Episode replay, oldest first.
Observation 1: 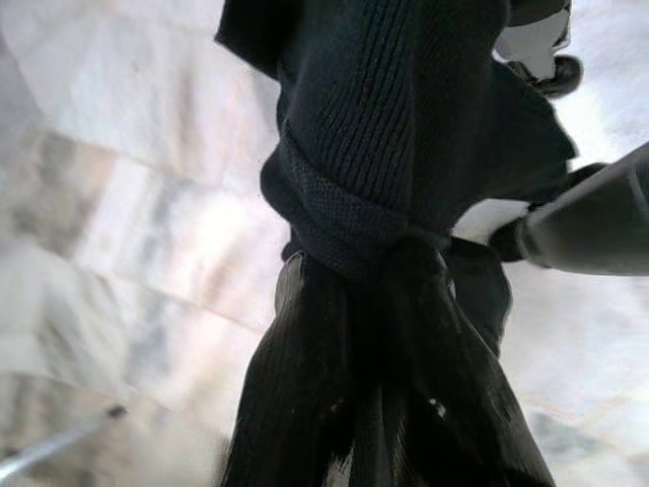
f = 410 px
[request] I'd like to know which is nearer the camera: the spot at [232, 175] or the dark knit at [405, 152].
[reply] The dark knit at [405, 152].
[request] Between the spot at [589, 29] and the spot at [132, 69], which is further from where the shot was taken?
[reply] The spot at [132, 69].
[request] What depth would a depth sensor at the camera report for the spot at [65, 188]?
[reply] 1019 mm.
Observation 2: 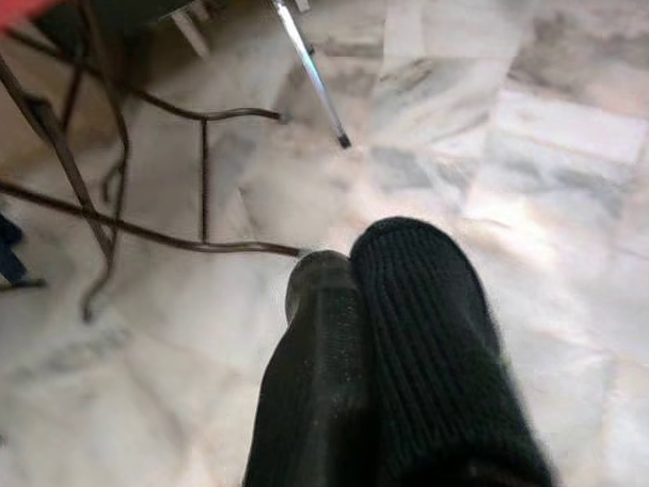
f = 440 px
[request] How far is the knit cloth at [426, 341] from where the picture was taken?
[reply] 61 mm.
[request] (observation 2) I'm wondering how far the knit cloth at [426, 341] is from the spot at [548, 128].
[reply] 964 mm.
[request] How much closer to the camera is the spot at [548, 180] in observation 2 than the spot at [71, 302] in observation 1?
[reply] 200 mm.
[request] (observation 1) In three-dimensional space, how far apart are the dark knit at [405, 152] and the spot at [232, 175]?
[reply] 839 mm.
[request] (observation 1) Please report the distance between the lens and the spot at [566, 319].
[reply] 676 mm.
